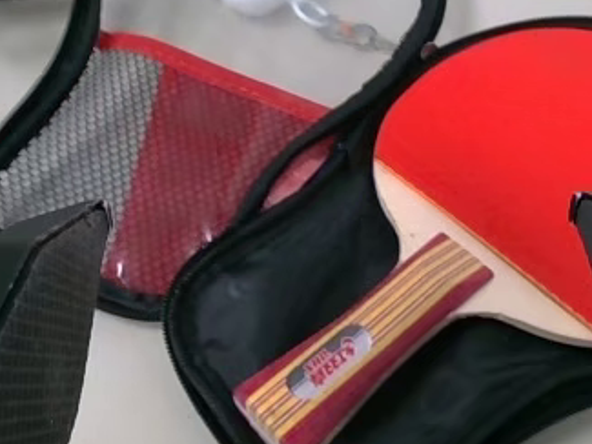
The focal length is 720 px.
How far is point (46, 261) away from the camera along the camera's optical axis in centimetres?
7.9

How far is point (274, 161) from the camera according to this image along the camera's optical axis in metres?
0.298

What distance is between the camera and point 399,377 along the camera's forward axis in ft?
0.811

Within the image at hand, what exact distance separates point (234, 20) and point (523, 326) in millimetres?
204

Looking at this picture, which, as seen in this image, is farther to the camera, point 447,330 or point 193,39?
point 193,39

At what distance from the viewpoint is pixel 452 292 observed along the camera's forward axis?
0.255m

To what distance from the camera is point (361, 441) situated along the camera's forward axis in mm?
238

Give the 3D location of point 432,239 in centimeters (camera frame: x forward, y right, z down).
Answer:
(26.8, 5.0, 0.6)

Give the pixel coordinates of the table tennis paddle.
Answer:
(549, 181)

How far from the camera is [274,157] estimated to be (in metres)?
0.299

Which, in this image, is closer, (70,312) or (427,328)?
(70,312)

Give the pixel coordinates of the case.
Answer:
(241, 270)

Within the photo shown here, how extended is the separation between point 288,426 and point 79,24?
0.218m

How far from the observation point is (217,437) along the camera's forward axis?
0.790 feet

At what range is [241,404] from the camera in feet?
0.777

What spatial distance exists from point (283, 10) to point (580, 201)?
0.277 m

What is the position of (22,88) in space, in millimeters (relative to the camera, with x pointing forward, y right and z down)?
(340, -133, -65)

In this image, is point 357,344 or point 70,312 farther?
point 357,344

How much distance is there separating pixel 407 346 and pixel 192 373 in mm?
73
